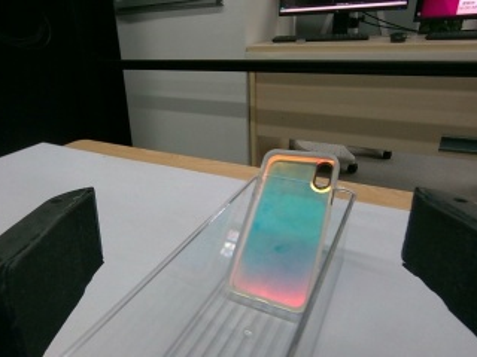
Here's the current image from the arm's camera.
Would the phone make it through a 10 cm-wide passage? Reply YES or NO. YES
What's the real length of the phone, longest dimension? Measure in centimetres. The true length of the phone, not its pixel size, is 14 cm.
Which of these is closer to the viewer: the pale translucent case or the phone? Of the pale translucent case and the phone, the shallower in depth is the pale translucent case.
